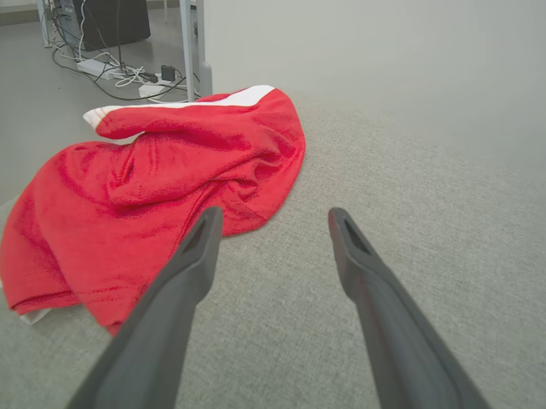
Between the garment near (150, 192) and the point at (442, 367), the lens is nearest to the point at (442, 367).
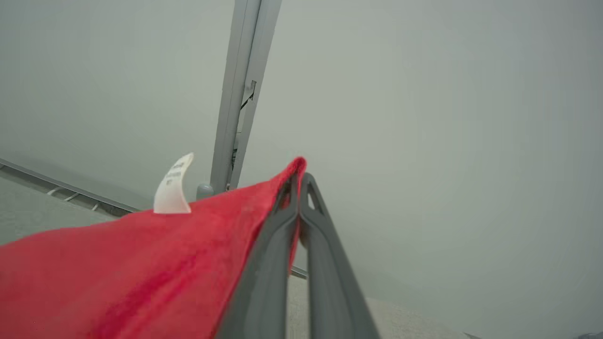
Between the point at (447, 233) and the point at (536, 164), the lens is nearest to the point at (536, 164).
